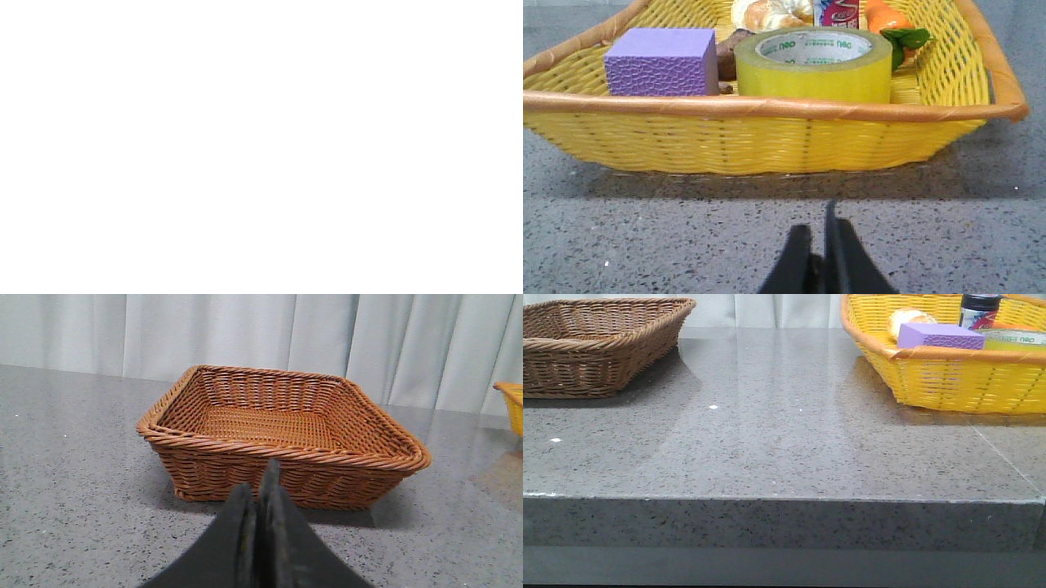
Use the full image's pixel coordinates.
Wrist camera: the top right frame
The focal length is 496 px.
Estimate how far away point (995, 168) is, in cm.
30.4
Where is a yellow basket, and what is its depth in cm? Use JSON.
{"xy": [746, 131], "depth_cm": 26.5}
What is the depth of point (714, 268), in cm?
23.5
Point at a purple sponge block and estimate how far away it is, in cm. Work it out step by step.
Pixel: (661, 62)
Opposite edges: (604, 62), (717, 62)
Size in the image = 717 − 604 = 113 px
Real size ≈ 7.2 cm
Distance from the camera = focal length × real size / size in the image = 496 × 7.2 / 113 = 31.6 cm
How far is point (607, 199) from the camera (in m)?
0.29
